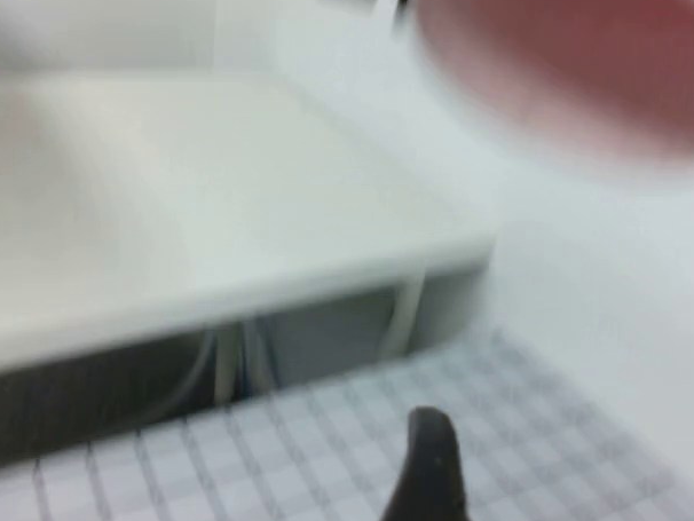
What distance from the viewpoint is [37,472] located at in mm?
533

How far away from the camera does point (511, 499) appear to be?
0.57m

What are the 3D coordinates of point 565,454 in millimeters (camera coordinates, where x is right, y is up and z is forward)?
(194, -173, 623)

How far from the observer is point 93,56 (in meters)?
1.16

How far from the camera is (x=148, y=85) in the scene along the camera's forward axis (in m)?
1.06

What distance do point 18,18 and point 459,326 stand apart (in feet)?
2.68

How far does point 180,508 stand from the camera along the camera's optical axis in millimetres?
523

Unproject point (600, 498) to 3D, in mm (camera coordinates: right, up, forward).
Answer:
(212, -200, 587)

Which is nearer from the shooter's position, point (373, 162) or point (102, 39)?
point (373, 162)

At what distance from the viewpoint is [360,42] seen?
96.4 cm

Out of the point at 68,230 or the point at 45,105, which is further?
the point at 45,105

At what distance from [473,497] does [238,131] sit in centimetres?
92.4

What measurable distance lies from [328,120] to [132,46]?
1.335 ft

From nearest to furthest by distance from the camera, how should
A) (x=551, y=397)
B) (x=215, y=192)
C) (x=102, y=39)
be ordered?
(x=551, y=397) → (x=215, y=192) → (x=102, y=39)

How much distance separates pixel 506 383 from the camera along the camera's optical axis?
0.69 metres

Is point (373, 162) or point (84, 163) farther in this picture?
point (373, 162)

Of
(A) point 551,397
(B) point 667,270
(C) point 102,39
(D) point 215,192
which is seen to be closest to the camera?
(B) point 667,270

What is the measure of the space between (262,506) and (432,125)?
514mm

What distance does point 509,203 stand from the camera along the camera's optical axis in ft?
2.52

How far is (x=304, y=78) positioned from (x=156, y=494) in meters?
0.74

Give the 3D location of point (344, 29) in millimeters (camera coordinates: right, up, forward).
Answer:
(-4, 329, 991)

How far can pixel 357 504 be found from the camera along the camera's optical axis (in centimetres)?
54.8

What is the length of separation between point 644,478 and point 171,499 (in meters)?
0.40
